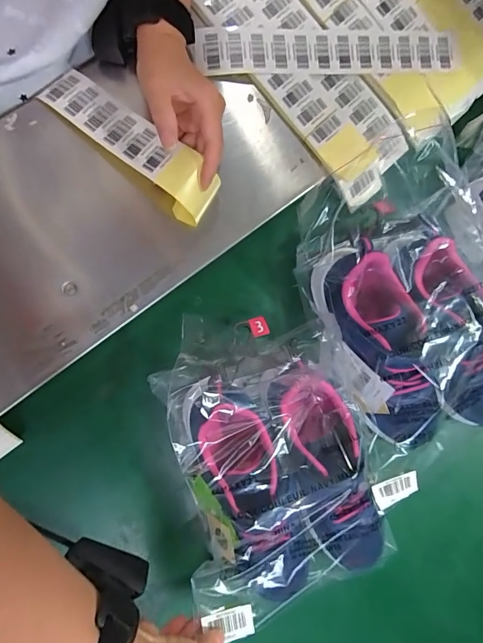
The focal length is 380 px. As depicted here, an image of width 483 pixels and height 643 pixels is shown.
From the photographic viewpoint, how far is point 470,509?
477 mm

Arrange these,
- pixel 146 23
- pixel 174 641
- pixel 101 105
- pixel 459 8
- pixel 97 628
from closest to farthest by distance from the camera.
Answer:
pixel 97 628 → pixel 174 641 → pixel 146 23 → pixel 101 105 → pixel 459 8

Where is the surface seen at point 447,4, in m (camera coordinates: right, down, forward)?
(0.252, -0.388, 0.465)

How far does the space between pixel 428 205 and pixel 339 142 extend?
0.428ft

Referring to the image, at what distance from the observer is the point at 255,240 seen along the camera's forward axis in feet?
1.499

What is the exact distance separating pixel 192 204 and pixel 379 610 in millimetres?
529

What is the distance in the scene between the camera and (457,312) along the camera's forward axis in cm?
39.5

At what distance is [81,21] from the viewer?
1.158 feet

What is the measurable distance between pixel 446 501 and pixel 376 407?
171 millimetres

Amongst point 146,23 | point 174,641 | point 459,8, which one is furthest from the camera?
point 459,8

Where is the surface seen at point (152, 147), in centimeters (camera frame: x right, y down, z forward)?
(-8.9, -17.5, 38.3)

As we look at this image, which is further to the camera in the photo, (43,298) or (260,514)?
(43,298)

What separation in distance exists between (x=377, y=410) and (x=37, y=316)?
450 mm

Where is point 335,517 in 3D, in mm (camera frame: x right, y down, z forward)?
(99, 206, 400)

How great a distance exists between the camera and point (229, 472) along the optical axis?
371 mm

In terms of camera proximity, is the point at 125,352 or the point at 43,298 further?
the point at 43,298

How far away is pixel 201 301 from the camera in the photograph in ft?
1.461

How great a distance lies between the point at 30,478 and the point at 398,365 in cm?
39.9

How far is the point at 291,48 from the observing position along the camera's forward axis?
0.429m

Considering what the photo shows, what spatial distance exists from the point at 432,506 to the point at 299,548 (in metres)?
0.190

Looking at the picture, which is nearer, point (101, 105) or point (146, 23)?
point (146, 23)

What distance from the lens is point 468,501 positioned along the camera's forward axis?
475 millimetres

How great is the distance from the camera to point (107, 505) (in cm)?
42.6
